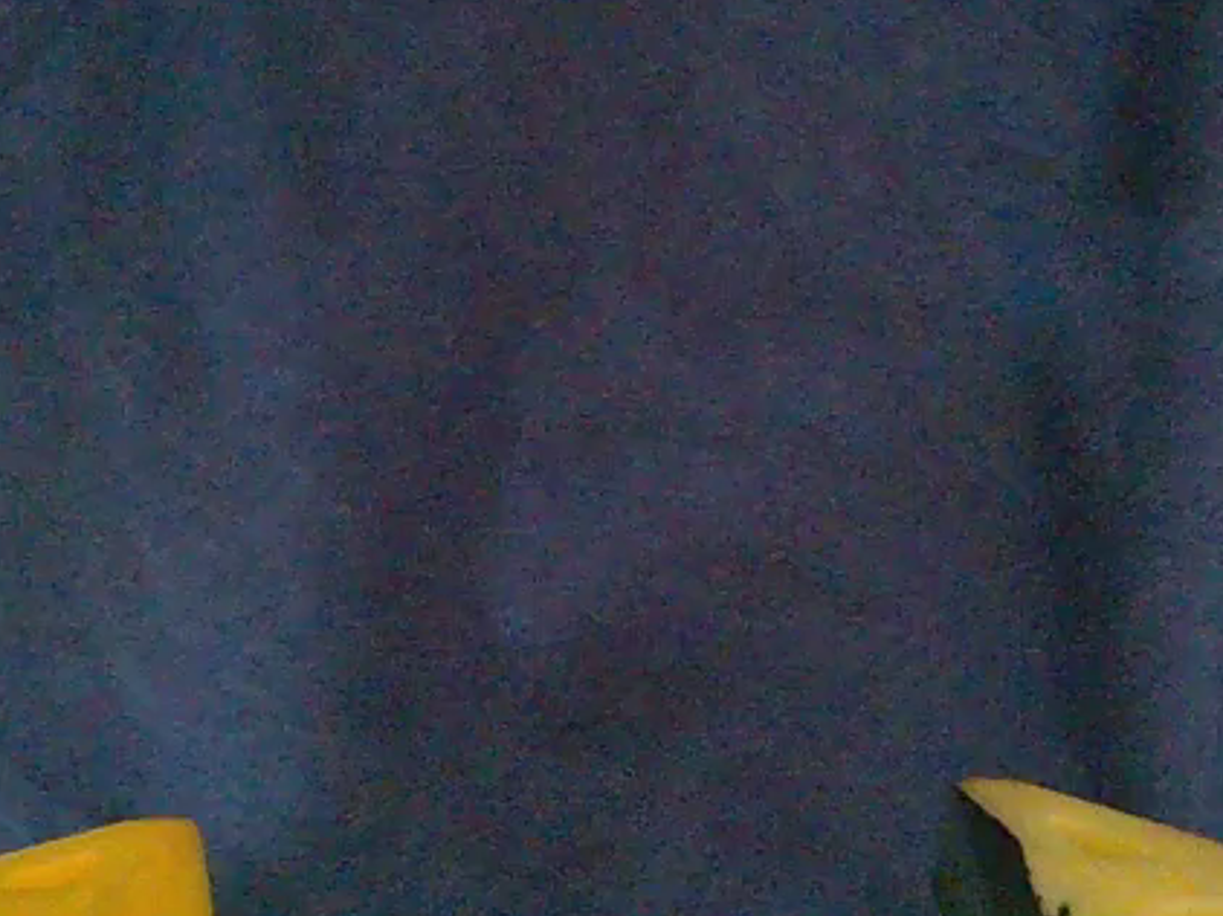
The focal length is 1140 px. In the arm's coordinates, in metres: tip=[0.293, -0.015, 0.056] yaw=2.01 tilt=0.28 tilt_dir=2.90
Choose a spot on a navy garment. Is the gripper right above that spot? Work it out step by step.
Navy garment: at (514, 326)
Spot straight below the gripper: (503, 622)
Offset right in the picture ≈ 0.003 m
Offset up in the picture ≈ 0.036 m
Picture right, in the arm's axes = (cos(yaw), sin(yaw)) = (cos(2.01), sin(2.01)) = (-0.425, 0.905)
Picture up, in the arm's axes = (-sin(yaw), cos(yaw)) = (-0.905, -0.425)
Move = offset right * picture right + offset up * picture up = 0.003 * (-0.425, 0.905) + 0.036 * (-0.905, -0.425) = (-0.034, -0.013) m
New position = tip + move = (0.293, -0.015) + (-0.034, -0.013) = (0.259, -0.028) m
Distance to move = sqrt((-0.034)^2 + (-0.013)^2) = 0.036 m
Lined up (within 0.02 m)? 0.036 >= 0.02, so no
